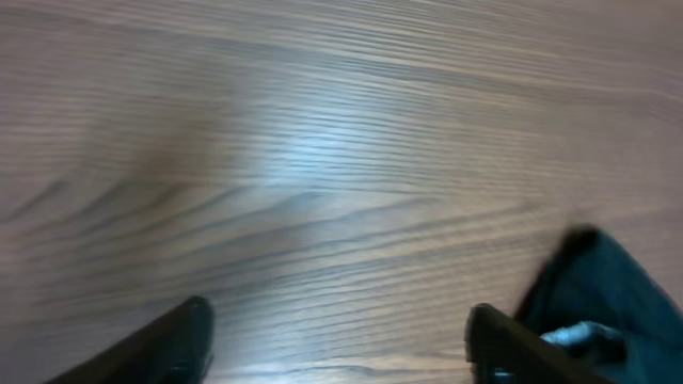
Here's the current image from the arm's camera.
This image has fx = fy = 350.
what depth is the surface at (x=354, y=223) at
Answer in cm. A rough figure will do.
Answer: 24 centimeters
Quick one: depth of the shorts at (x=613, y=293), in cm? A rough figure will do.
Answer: 30 centimeters
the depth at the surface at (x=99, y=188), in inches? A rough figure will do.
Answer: 8 inches
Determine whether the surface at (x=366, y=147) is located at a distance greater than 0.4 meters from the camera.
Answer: no
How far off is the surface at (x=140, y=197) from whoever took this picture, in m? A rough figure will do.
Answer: 0.20 meters
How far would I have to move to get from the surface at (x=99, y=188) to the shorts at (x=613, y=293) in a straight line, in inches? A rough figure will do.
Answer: 16 inches
